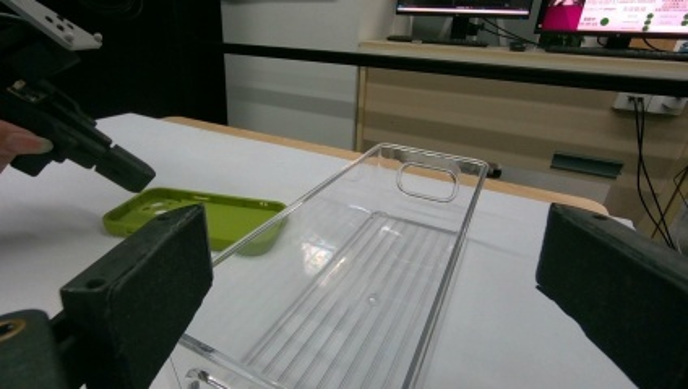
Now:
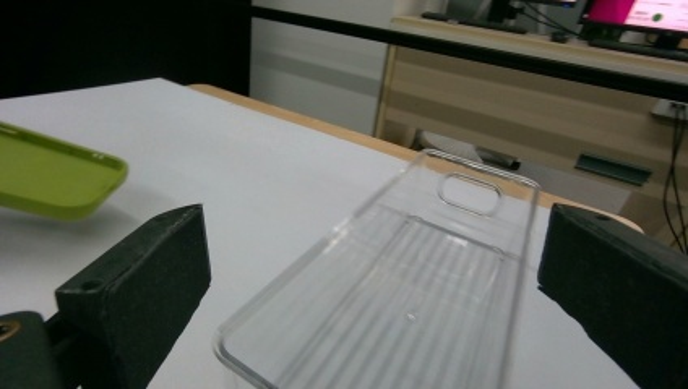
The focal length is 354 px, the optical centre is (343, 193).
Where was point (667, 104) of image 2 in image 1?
[626, 98]
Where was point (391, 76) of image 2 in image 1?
[365, 98]
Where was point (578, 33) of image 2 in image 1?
[537, 42]
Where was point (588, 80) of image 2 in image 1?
[547, 81]
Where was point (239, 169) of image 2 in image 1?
[206, 185]
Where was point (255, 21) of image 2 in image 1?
[228, 58]
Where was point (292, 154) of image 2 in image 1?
[260, 169]
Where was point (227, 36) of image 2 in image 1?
[202, 74]
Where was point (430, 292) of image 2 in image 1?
[393, 277]
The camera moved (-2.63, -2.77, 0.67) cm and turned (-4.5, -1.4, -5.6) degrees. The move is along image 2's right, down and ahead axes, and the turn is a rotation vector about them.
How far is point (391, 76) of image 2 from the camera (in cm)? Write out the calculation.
Match in image 1: (365, 98)
Lens distortion: small
With the camera's turn undone = (365, 98) rotated by (4.5, 1.4, 5.6) degrees = (385, 70)
Parallax in x = 385 - 391 = -6 px, too small to triangulate
Depth by eye ≈ 150.9 cm
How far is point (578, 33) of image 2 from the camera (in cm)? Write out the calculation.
Match in image 1: (537, 42)
Lens distortion: small
With the camera's turn undone = (537, 42) rotated by (4.5, 1.4, 5.6) degrees = (572, 27)
Parallax in x = 572 - 578 = -6 px, too small to triangulate
Depth by eye ≈ 157.7 cm
